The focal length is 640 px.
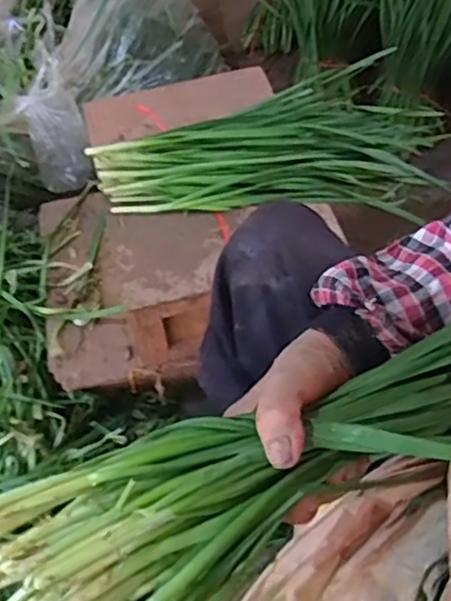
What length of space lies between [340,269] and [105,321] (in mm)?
475

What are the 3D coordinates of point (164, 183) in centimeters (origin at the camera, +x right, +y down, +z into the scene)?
(-7.4, -14.0, 75.7)

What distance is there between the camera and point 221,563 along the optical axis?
32.8 cm

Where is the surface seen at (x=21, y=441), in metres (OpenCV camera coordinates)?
(-0.253, 0.175, 0.787)

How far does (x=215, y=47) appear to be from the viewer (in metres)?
1.183

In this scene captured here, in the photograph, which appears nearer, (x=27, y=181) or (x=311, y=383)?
(x=311, y=383)

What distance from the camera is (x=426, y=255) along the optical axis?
0.432 m

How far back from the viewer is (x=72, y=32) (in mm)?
991

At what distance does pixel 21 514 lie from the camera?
31.8 centimetres

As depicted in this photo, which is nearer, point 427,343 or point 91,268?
point 427,343

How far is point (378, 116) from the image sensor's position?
2.755 ft

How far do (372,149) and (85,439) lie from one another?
0.517 meters

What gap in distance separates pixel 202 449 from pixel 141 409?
22.69 inches

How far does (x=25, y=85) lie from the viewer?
967 mm

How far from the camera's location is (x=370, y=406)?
37.1 cm

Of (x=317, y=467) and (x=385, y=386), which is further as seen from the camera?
(x=385, y=386)

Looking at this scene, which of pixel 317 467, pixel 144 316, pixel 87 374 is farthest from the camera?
pixel 87 374

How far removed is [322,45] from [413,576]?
3.117 feet

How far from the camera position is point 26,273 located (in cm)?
87.2

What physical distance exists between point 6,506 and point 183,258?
0.442 metres

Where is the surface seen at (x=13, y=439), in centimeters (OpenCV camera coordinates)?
(-26.3, 17.2, 78.5)

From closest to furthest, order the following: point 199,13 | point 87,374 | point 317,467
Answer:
point 317,467 → point 87,374 → point 199,13

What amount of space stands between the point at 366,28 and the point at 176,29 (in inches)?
12.98
